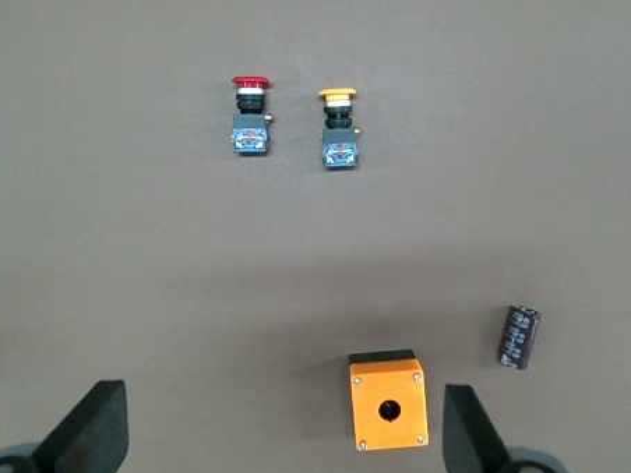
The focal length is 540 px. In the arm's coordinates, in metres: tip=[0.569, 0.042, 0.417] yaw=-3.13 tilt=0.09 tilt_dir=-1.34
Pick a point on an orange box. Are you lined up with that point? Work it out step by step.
Orange box: pixel (385, 377)
Going straight down, the gripper lands at: (320, 246)
Offset right in the image: about 0.064 m
Offset up in the image: about -0.123 m
Image right, in the arm's axes = (cos(yaw), sin(yaw)) = (cos(-3.13), sin(-3.13)) = (-1.000, -0.012)
Image up, in the arm's axes = (-sin(yaw), cos(yaw)) = (0.012, -1.000)
Move = offset right * image right + offset up * image up = 0.064 * (-1.000, -0.012) + (-0.123) * (0.012, -1.000) = (-0.065, 0.122) m
Target = tip + move = (0.569, 0.042) + (-0.065, 0.122) = (0.504, 0.164) m
Distance to move = sqrt((-0.065)^2 + 0.122^2) = 0.138 m
Lined up (within 0.02 m)? 0.138 >= 0.02, so no
